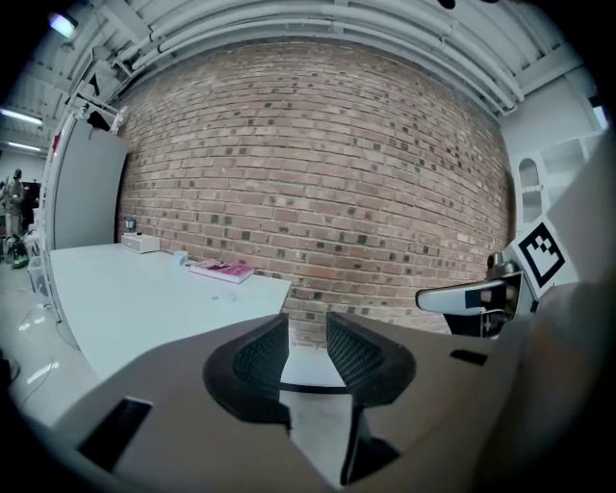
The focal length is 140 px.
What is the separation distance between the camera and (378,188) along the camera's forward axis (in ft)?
2.043

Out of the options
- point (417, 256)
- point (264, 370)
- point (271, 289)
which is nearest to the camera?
point (264, 370)

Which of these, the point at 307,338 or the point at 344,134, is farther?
the point at 307,338

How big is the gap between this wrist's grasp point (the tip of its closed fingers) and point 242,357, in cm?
6.5

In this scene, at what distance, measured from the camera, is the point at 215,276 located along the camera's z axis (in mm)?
499

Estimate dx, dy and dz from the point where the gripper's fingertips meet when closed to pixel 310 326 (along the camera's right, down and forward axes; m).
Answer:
(0.012, 0.372, 0.576)

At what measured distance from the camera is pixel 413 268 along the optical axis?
25.81 inches

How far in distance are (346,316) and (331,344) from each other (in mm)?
27

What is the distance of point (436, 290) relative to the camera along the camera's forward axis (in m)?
0.126

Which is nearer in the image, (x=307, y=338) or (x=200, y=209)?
(x=200, y=209)

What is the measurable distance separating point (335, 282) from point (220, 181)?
744mm

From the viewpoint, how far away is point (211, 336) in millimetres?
65

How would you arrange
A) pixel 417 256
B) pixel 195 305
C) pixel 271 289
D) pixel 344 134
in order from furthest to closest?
pixel 417 256 > pixel 344 134 > pixel 271 289 > pixel 195 305

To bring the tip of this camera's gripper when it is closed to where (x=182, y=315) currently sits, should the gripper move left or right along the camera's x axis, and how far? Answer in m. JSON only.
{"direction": "left", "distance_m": 0.299}

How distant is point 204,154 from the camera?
1.995 ft

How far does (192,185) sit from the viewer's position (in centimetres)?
62.4

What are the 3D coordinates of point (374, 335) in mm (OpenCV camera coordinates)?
(38, 51, 68)

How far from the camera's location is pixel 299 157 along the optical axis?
613 millimetres

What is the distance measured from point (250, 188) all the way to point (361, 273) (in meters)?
0.659

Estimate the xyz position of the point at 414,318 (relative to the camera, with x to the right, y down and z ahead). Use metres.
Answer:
(0.633, 0.436, 0.683)

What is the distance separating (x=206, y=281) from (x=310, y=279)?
434mm

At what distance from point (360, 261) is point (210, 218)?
2.494 feet

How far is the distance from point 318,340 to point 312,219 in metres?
0.632

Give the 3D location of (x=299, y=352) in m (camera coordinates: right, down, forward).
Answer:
(-0.036, 0.599, 0.689)

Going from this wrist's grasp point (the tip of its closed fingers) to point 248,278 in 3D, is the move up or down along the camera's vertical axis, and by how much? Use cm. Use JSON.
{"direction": "down", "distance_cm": 9.1}

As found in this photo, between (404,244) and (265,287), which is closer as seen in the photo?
(265,287)

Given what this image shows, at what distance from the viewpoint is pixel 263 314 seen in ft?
1.158
